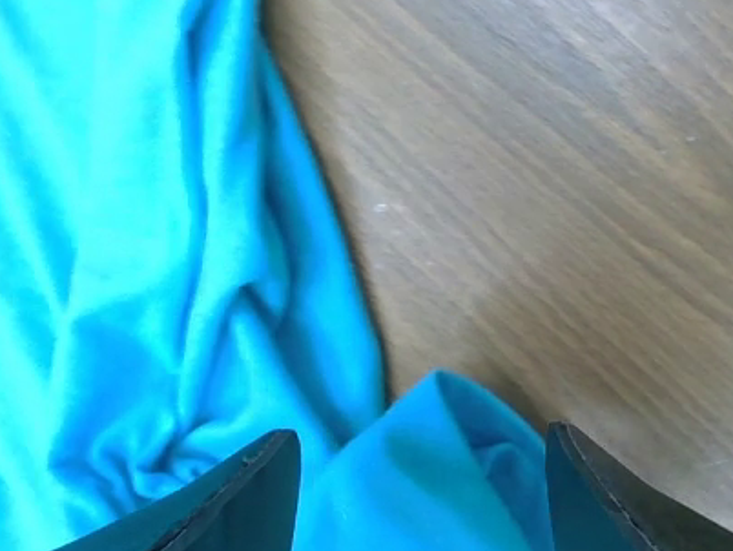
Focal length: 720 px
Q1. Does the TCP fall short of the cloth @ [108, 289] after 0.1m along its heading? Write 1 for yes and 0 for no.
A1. 0

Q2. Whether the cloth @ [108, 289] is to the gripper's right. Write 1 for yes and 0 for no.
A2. 0

